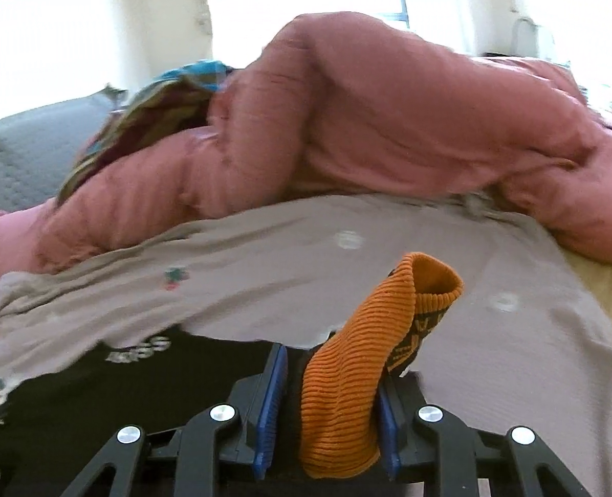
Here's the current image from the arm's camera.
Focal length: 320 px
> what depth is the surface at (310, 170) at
Estimated at 58.7 cm.
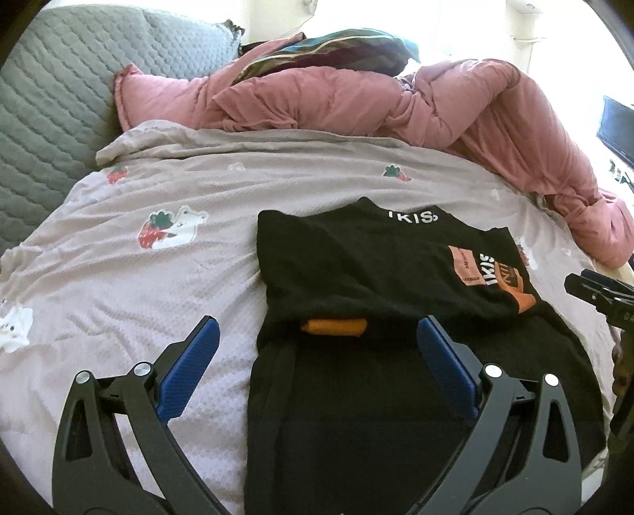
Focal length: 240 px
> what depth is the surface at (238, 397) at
Estimated at 13.8 cm.
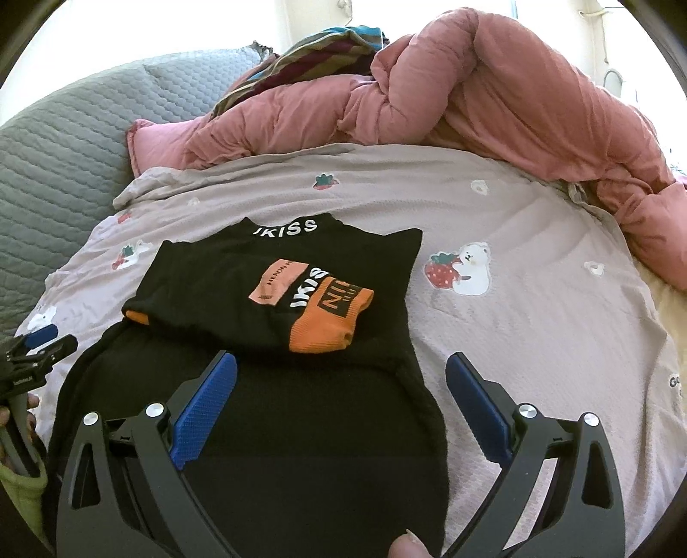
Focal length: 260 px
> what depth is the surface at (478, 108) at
Estimated at 40.4 cm.
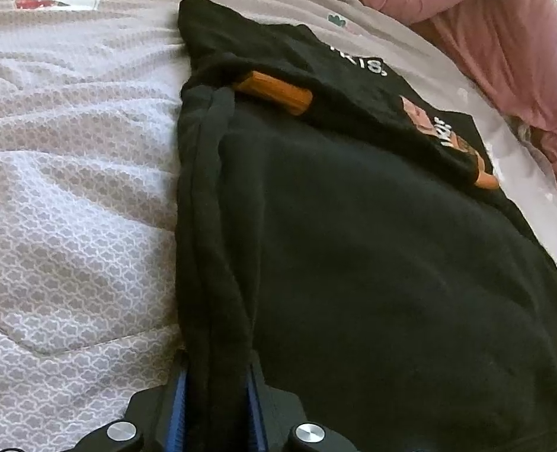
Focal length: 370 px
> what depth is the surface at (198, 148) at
Estimated at 15.6 cm.
